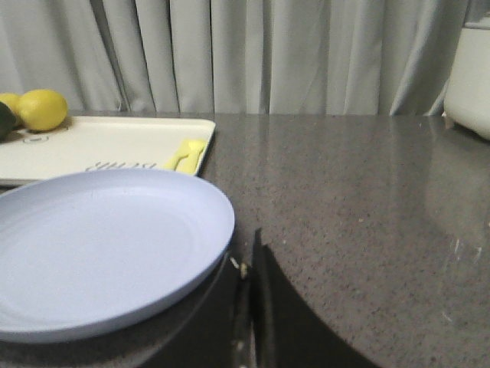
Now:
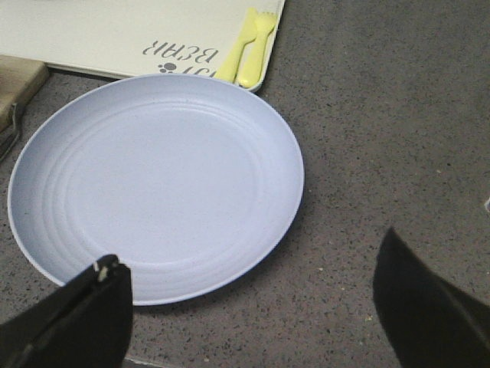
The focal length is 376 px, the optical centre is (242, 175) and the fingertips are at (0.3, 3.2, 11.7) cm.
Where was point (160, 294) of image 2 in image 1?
[75, 335]
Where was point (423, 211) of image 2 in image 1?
[353, 247]
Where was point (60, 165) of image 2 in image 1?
out of view
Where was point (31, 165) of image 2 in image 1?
out of view
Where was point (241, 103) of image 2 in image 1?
[177, 185]
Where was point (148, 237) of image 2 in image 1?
[76, 294]
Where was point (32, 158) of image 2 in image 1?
out of view
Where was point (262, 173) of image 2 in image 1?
[198, 233]
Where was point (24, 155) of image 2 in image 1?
out of view
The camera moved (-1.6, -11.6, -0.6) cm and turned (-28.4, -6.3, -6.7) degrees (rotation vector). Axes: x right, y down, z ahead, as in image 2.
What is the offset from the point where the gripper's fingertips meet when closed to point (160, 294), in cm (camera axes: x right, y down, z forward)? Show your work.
Match in image 1: (75, 335)
Lens distortion: small
With the camera's turn undone = (75, 335) rotated by (28.4, 6.3, 6.7) degrees = (127, 122)
Disparity in y = 122 - 294 = -172 px
Pixels from centre = 122 - 175 = -53 px
Depth = (focal length * move down - pixels from centre * move ahead) / disparity = (376 * (-11.6) - (-53) * (-0.6)) / (-172) = (-4361.6 - 31.8) / (-172) = -4393.4 / (-172) = 25.5 cm
Right of the camera = (x - centre x) * depth / focal length = (160 - 242) * 25.5 / 376 = -5.6 cm
Down from the camera = (y - centre y) * depth / focal length = (294 - 175) * 25.5 / 376 = 8.1 cm
From the fingertips = (right, down, depth) - fingertips = (-5.6, 8.1, 25.5) - (0.3, 3.2, 11.7) = (-5.9, 4.9, 13.8) cm
Between the fingers? no
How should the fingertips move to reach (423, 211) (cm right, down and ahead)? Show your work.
Match in image 1: (353, 247)
Lens distortion: small
With the camera's turn undone = (353, 247) rotated by (28.4, 6.3, 6.7) degrees = (405, 72)
Disparity in y = 72 - 211 = -139 px
Pixels from centre = 72 - 175 = -103 px
Depth = (focal length * move down - pixels from centre * move ahead) / disparity = (376 * (-11.6) - (-103) * (-0.6)) / (-139) = (-4361.6 - 61.8) / (-139) = -4423.4 / (-139) = 31.8 cm
Right of the camera = (x - centre x) * depth / focal length = (423 - 242) * 31.8 / 376 = 15.3 cm
Down from the camera = (y - centre y) * depth / focal length = (211 - 175) * 31.8 / 376 = 3.0 cm
From the fingertips = (right, down, depth) - fingertips = (15.3, 3.0, 31.8) - (0.3, 3.2, 11.7) = (15.0, -0.2, 20.1) cm
Between the fingers? no
